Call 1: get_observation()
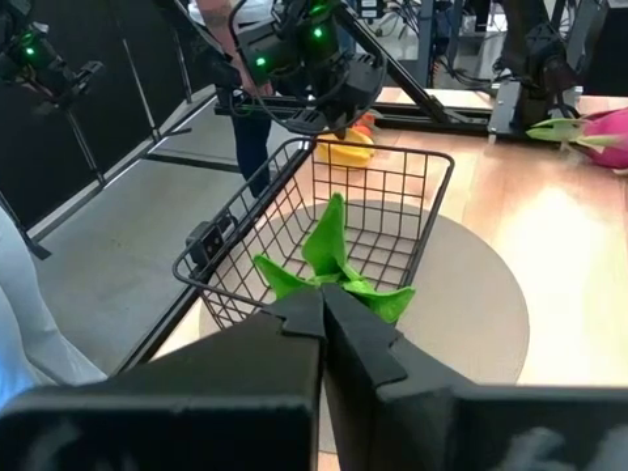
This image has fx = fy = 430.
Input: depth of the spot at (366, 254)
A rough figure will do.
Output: 57 cm
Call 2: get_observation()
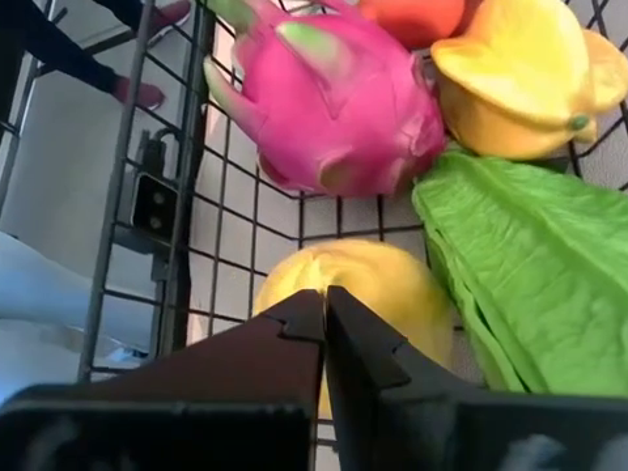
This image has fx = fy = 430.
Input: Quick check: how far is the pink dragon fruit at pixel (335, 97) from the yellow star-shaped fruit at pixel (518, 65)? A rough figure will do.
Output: 8 cm
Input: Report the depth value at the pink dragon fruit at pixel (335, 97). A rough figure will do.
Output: 18 cm
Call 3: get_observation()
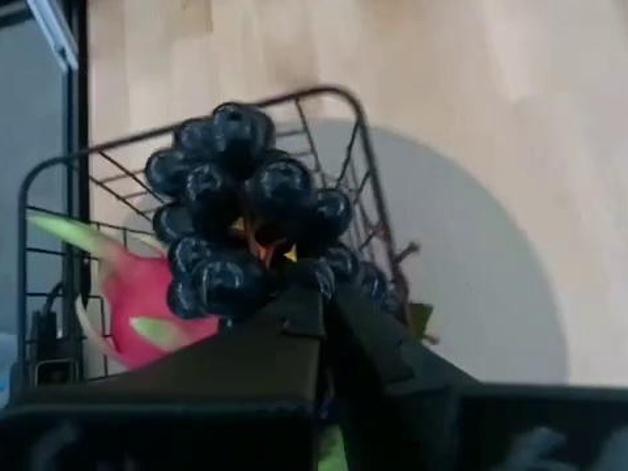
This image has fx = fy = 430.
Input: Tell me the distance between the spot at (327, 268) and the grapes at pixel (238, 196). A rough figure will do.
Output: 3 cm
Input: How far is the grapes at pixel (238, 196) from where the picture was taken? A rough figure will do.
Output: 12 cm
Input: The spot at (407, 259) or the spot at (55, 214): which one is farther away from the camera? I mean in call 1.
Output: The spot at (55, 214)
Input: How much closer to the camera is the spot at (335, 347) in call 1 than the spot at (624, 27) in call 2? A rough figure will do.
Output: 16 cm
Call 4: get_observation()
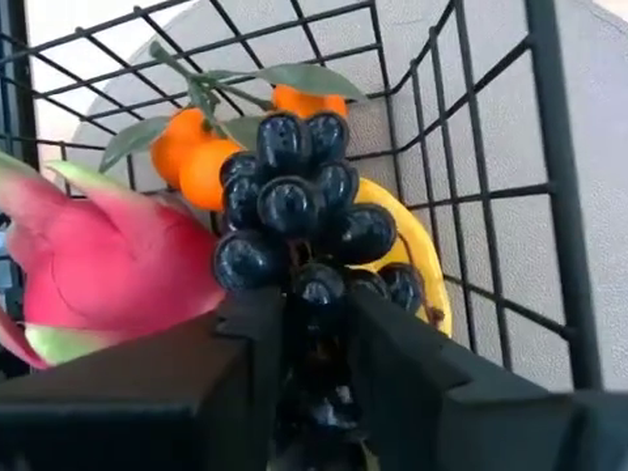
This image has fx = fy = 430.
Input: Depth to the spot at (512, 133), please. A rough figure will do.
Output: 20 cm
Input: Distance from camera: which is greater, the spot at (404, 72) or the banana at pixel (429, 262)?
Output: The spot at (404, 72)
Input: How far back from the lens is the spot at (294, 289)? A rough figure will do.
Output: 10 cm
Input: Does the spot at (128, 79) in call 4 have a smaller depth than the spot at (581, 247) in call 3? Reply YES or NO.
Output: YES
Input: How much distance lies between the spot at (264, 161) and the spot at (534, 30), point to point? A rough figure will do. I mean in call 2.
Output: 14 cm
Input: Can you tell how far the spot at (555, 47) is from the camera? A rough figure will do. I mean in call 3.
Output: 35 cm
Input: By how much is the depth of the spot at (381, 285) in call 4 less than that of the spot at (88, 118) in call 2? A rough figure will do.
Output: 168 cm
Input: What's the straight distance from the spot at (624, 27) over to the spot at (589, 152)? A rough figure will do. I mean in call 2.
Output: 8 cm
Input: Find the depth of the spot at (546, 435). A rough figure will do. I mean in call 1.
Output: 4 cm
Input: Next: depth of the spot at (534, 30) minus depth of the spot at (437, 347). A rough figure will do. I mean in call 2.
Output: 4 cm
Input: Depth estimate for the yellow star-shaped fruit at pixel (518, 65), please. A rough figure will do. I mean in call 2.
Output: 19 cm
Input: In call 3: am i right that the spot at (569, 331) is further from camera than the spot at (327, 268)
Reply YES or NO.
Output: YES
